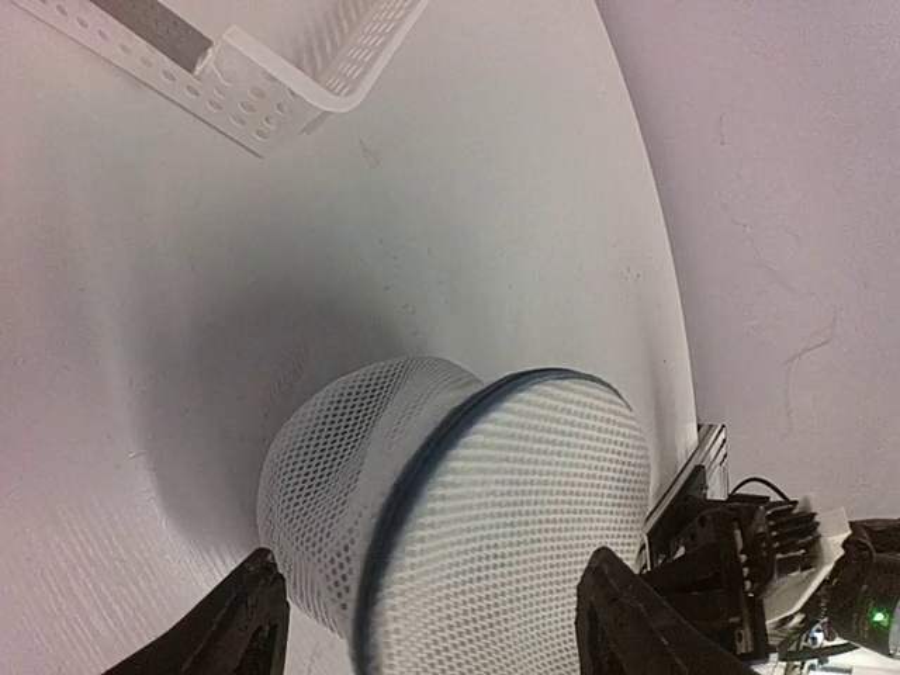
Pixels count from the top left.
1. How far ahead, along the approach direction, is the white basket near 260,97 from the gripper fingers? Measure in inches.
Approx. 5.9 inches
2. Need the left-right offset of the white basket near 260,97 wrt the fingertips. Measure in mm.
Left: 77 millimetres
